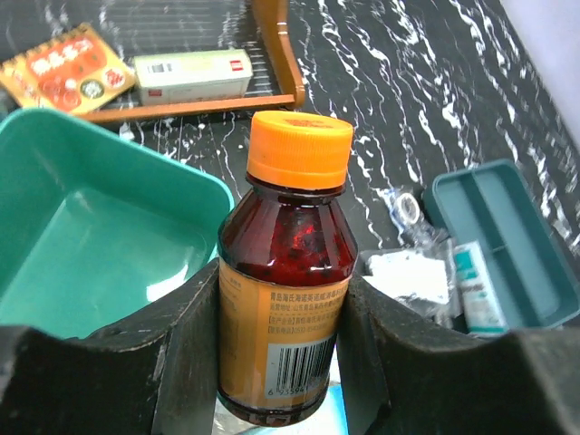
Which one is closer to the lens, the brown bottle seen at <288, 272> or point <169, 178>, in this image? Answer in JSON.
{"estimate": "brown bottle seen at <288, 272>"}

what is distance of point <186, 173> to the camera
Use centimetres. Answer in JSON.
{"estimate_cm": 25.7}

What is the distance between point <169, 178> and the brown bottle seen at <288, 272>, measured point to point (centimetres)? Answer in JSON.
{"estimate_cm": 20.9}

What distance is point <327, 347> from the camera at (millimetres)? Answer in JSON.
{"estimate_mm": 110}

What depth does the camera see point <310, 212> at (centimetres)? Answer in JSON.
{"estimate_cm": 9.5}

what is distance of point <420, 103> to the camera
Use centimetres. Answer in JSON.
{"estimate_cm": 50.7}

